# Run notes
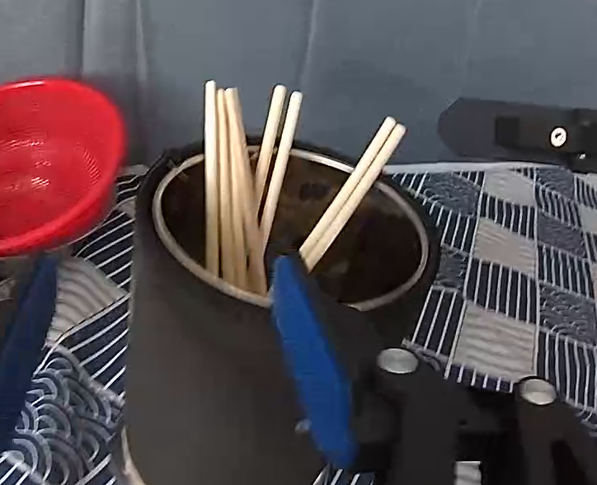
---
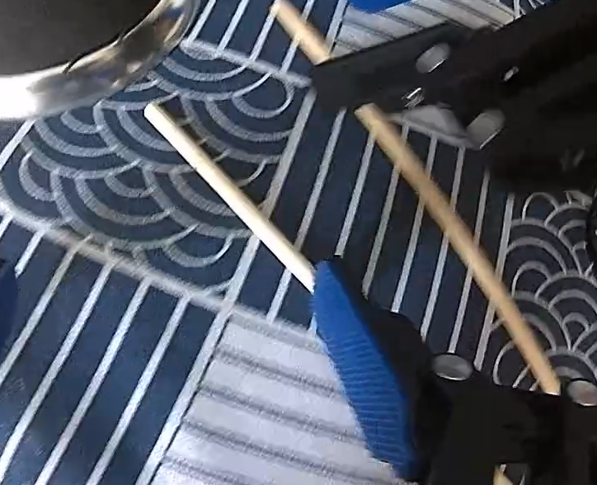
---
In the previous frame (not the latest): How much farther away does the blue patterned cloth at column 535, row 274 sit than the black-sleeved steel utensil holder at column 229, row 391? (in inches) 12.5
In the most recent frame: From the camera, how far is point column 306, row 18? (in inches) 6.4
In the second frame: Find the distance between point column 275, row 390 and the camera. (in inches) 5.0
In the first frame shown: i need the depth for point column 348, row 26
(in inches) 17.5
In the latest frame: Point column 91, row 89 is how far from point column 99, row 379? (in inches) 3.3
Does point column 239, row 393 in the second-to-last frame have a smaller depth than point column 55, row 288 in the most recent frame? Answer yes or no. no
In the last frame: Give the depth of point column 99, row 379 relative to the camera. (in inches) 4.6
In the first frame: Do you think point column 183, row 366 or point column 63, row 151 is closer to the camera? point column 183, row 366
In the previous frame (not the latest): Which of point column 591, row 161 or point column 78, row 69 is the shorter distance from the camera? point column 591, row 161
